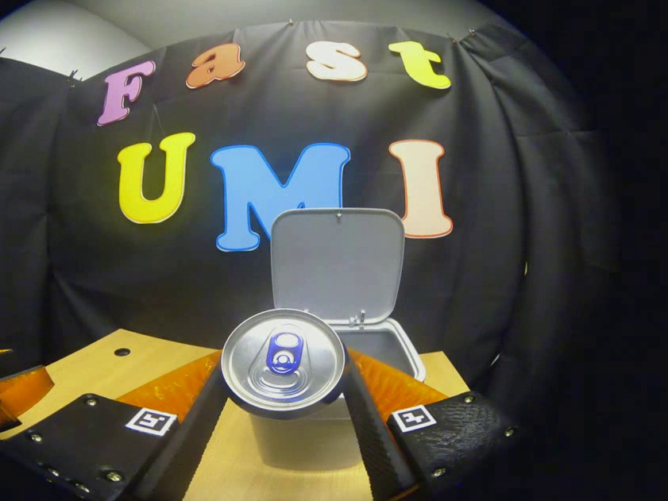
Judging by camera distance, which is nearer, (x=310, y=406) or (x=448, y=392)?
(x=310, y=406)

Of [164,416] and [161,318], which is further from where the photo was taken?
[161,318]

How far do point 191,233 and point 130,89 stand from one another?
69.6 cm

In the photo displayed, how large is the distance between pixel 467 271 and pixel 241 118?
80.1cm

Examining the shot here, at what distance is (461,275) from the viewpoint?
2.183 ft

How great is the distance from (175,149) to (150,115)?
8.13 inches

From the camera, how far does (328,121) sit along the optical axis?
0.59 metres

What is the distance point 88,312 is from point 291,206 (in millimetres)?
790

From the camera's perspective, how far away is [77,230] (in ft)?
1.67

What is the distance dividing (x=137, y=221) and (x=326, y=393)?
0.76 metres

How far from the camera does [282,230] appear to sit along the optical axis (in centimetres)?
34.5

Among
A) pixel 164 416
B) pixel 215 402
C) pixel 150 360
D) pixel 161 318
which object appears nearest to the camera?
pixel 164 416

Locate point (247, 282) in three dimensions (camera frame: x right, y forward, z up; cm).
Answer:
(-22.4, 63.1, -9.6)

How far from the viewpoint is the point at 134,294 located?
595 millimetres

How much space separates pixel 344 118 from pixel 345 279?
49.3 centimetres

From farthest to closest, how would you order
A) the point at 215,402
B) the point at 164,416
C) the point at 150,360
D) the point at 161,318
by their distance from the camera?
the point at 161,318 > the point at 150,360 > the point at 215,402 > the point at 164,416

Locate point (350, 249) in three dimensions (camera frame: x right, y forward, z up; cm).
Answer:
(2.5, 36.5, 0.1)

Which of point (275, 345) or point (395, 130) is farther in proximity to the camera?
point (395, 130)

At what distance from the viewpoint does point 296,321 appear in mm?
130

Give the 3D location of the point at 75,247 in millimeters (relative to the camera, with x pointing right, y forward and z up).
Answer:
(-842, 506, 8)

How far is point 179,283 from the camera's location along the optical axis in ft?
2.02

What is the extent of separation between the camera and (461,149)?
614 millimetres

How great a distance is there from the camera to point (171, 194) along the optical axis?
578 mm
